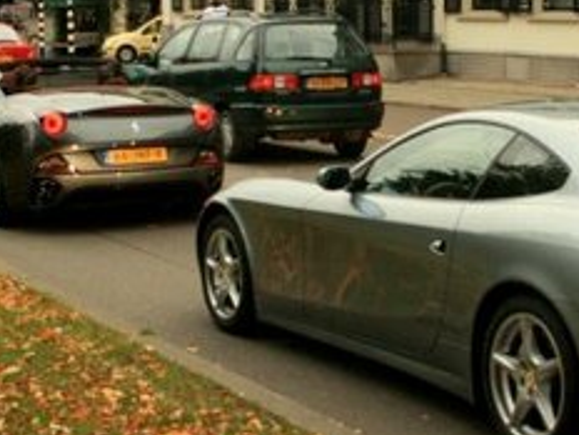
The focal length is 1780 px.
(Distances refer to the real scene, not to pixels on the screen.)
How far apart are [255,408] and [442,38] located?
28342 millimetres

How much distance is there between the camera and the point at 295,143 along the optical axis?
75.6ft

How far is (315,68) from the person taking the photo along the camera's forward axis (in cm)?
1999

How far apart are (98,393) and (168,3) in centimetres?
4165

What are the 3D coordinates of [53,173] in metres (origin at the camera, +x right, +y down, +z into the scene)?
(-1.88, -0.35, 14.38)

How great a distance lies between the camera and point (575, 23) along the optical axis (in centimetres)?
3136

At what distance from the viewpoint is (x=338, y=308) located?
8.62 m

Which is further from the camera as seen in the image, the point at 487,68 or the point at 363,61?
the point at 487,68

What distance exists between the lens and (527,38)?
108ft

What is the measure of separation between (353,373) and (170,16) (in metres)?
39.8

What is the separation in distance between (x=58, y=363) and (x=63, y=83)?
839 centimetres

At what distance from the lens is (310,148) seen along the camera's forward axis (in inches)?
873

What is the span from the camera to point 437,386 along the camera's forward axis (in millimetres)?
7846

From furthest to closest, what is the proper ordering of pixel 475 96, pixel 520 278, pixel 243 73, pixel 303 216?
pixel 475 96
pixel 243 73
pixel 303 216
pixel 520 278

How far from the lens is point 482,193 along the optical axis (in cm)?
768

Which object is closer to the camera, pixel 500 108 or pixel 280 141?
pixel 500 108

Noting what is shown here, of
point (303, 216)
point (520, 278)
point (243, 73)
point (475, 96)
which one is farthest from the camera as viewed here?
point (475, 96)

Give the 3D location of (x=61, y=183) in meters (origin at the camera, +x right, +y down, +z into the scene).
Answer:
(-1.82, -0.27, 14.38)

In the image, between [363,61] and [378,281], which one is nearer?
[378,281]

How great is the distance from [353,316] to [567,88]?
76.8ft

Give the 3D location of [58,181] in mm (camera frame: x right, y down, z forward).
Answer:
(-1844, -290, 14380)

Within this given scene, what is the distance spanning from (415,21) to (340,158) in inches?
622

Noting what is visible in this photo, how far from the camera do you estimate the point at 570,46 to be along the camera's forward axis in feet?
103
